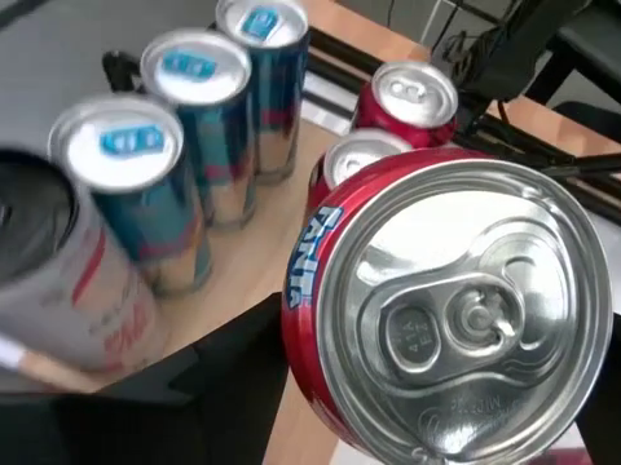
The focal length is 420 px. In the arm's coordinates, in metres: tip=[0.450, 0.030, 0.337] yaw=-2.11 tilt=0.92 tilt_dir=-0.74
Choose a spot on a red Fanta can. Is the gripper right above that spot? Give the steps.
Red Fanta can: pixel (461, 297)
Spot straight below the gripper: (412, 309)
Offset right in the image ≈ -0.004 m
Offset up in the image ≈ -0.013 m (as if seen from straight overhead; perspective puts the point's pixel above the landing spot)
Image right, in the arm's axes = (cos(yaw), sin(yaw)) = (cos(-2.11), sin(-2.11)) = (-0.513, -0.858)
Image up, in the arm's axes = (-sin(yaw), cos(yaw)) = (0.858, -0.513)
Move = offset right × image right + offset up × image up = -0.004 × (-0.513, -0.858) + (-0.013) × (0.858, -0.513) = (-0.009, 0.010) m
New position = tip + move = (0.450, 0.030) + (-0.009, 0.010) = (0.441, 0.040) m
Distance to move = √((-0.009)² + 0.010²) = 0.013 m
Lined up (within 0.02 m)? 0.013 < 0.02, so yes
